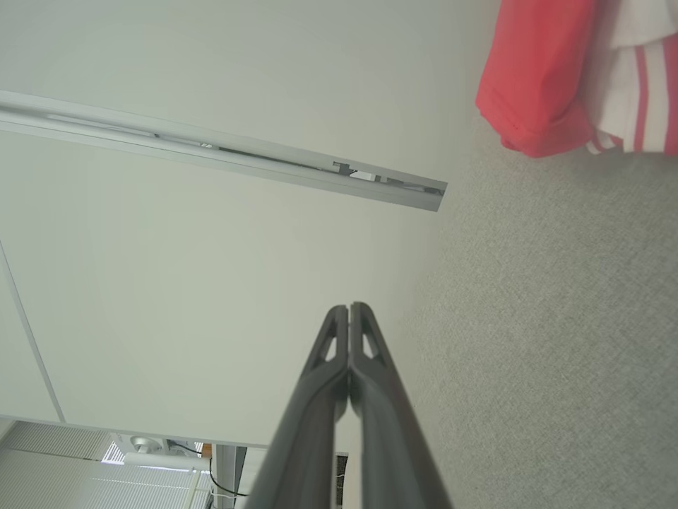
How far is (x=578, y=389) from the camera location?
0.583ft

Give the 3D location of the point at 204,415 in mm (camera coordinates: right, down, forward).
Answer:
(-440, 523, 1096)

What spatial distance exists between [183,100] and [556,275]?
0.680m

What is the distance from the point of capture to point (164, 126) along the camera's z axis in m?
0.663

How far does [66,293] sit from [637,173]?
0.996 metres

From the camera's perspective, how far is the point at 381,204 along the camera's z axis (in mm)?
789

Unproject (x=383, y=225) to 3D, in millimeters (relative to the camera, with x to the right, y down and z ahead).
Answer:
(100, -67, 810)

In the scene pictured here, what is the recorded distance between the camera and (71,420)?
969 mm

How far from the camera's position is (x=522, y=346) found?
22.7cm

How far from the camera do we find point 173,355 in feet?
3.197

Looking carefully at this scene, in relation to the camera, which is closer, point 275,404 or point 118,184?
point 118,184

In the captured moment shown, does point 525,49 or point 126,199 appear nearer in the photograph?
point 525,49

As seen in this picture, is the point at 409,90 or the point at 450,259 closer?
the point at 450,259

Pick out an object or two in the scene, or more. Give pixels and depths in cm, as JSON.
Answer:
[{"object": "T-shirt", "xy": [550, 78], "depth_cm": 16.4}]

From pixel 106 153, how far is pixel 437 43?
2.088 ft

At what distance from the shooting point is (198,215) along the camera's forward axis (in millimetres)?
801

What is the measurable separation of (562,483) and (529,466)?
25 millimetres

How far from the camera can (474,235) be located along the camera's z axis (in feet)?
1.066
